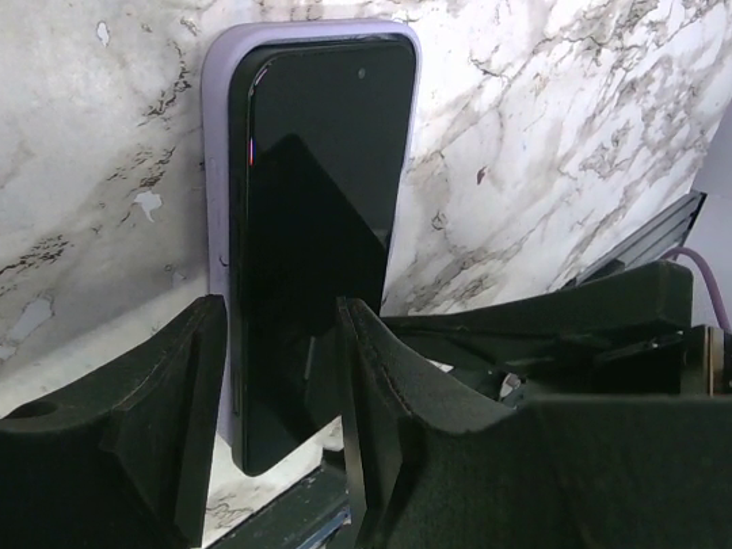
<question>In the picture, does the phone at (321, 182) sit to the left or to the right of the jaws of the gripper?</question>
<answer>right</answer>
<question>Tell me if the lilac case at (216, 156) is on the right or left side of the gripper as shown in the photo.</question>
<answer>left</answer>
